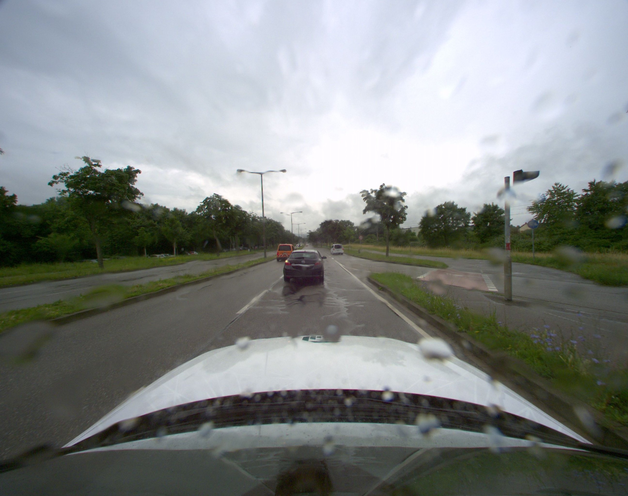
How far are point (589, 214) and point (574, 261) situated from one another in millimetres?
33306

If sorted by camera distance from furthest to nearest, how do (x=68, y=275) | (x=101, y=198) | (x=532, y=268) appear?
(x=101, y=198), (x=68, y=275), (x=532, y=268)

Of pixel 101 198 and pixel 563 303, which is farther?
pixel 101 198

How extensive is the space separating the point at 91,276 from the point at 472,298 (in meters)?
24.4

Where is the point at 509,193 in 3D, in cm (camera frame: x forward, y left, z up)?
(627, -510, 141)

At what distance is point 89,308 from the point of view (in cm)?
558

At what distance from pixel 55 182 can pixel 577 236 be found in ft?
195

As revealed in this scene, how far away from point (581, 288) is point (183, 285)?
1472 cm

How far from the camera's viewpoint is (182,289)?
894cm

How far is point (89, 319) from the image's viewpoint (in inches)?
201

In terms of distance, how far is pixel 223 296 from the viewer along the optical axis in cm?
745

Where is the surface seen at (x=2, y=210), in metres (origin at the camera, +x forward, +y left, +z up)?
(31.58, 42.41, 4.80)

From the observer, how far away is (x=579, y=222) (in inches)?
1418

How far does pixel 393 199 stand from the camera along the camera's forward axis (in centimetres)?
2492

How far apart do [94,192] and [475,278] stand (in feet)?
86.2

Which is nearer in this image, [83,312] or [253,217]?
[83,312]

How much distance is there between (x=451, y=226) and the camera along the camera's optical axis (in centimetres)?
5638

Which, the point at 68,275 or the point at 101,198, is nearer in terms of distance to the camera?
the point at 68,275

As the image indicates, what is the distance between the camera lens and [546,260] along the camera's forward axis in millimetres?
14971

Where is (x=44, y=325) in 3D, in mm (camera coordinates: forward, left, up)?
(4586, 5353, -1526)

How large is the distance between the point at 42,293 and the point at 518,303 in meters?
16.7

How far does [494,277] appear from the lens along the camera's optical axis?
1143 cm

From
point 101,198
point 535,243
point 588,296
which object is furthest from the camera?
point 535,243
